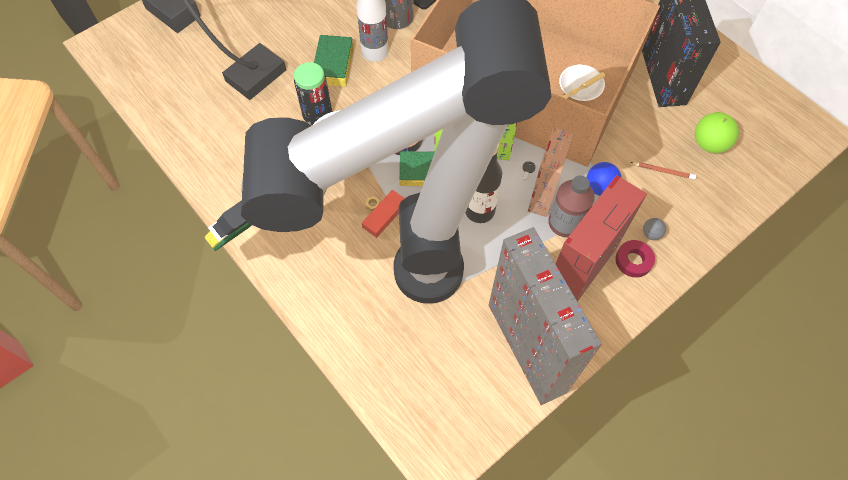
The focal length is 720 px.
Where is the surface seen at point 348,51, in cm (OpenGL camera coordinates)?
(-16.2, 40.4, -153.7)

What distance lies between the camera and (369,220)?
4.490 ft

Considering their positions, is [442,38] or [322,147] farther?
[442,38]

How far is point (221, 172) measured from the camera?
144.1cm

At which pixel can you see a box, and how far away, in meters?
(598, 234), 1.142 meters

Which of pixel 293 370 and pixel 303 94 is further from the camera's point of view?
pixel 293 370

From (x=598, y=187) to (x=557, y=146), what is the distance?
0.154m

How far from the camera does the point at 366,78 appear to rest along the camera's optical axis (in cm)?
154.8

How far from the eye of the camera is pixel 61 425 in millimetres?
1820

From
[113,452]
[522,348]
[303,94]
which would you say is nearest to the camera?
[522,348]

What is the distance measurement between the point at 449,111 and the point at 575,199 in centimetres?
52.5

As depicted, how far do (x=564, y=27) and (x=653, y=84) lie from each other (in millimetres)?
230

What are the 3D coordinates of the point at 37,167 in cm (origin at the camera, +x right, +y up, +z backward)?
(-116.5, 21.9, -216.0)

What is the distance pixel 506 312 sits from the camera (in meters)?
1.214

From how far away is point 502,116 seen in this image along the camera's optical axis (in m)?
0.826

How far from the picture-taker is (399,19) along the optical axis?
1.576 metres

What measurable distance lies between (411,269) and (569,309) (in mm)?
293

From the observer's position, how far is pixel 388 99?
2.692 feet
